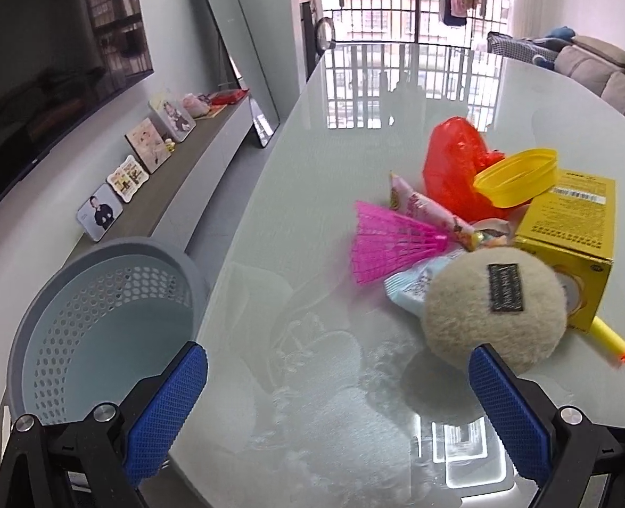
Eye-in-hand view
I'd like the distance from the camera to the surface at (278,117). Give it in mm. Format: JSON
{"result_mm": 2281}

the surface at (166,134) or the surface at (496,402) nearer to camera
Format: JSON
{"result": "surface at (496,402)"}

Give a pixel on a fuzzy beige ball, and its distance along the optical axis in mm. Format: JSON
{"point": [493, 313], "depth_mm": 125}

